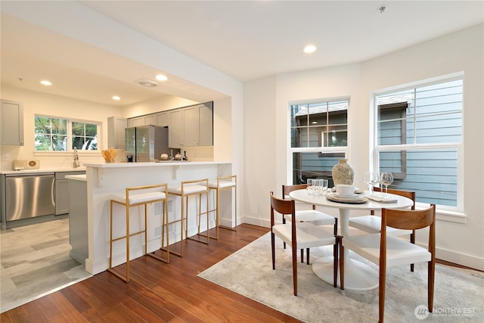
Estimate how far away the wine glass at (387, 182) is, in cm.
223.8
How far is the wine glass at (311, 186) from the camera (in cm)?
239.5
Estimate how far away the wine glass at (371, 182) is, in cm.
231.2
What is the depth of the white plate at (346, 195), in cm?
208.8
